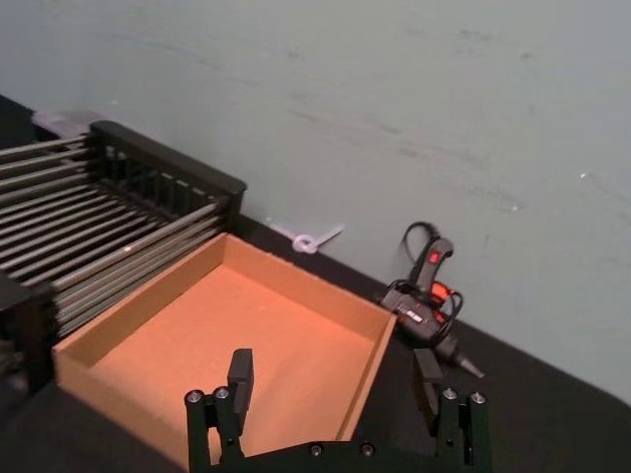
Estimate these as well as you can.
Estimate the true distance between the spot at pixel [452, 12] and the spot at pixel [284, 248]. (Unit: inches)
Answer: 12.1
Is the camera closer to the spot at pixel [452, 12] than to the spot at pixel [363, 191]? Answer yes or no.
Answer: Yes.
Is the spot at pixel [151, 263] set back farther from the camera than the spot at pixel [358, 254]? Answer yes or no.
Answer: No.
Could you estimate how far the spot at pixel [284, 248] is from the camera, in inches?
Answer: 19.8
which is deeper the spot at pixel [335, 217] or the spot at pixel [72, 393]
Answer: spot at pixel [335, 217]
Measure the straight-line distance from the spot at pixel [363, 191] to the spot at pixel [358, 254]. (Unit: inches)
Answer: 3.2
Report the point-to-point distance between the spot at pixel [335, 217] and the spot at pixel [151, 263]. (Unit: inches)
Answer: 8.8
